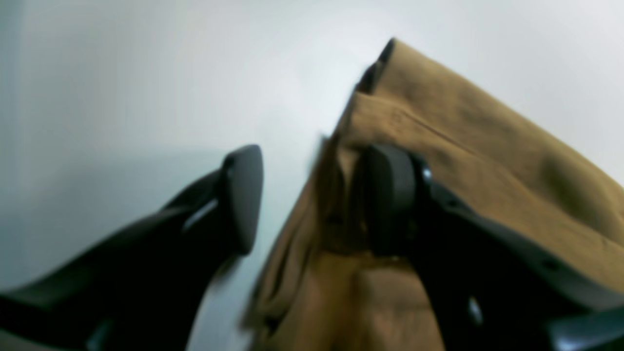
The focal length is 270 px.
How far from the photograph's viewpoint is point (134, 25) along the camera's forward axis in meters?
0.126

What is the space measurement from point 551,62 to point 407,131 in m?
0.157

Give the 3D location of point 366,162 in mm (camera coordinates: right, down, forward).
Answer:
(21, -7, 112)

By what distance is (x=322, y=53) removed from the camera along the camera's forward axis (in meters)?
0.147

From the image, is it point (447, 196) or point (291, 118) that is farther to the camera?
point (291, 118)

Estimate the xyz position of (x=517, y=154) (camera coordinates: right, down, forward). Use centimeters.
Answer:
(10.5, -1.3, 13.8)

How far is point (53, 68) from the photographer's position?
0.114m

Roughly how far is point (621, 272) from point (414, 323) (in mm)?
133

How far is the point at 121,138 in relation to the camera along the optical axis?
115mm

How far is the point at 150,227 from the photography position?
0.209ft

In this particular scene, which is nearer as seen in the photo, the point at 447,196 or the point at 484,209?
the point at 447,196

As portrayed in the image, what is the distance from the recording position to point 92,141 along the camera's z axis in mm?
112

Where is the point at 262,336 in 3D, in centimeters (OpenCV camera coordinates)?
(-2.3, 6.5, 10.9)

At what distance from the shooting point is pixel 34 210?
0.335 feet

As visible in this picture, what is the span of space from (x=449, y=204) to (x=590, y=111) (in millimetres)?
202

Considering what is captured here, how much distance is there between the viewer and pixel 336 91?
0.144m

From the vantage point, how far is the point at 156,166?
116 mm

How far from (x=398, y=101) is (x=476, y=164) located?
0.051 m

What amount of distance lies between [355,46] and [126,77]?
4.66 inches

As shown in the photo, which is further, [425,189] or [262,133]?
[262,133]

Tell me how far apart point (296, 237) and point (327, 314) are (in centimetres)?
3.3
